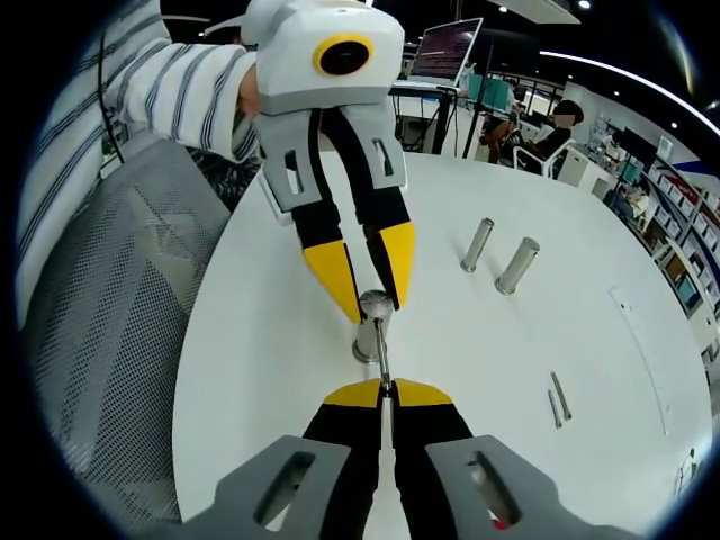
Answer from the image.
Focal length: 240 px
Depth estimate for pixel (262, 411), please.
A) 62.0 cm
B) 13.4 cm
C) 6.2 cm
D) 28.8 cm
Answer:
B)
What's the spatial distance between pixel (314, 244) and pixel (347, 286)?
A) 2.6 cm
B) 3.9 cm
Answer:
A)
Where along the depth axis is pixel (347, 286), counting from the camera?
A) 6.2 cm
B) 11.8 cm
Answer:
B)
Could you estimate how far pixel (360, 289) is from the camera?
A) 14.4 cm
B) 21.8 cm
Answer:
B)
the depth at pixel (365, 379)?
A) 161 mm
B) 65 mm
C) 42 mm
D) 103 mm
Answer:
A)
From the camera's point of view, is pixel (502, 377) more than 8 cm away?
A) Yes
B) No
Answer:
A)
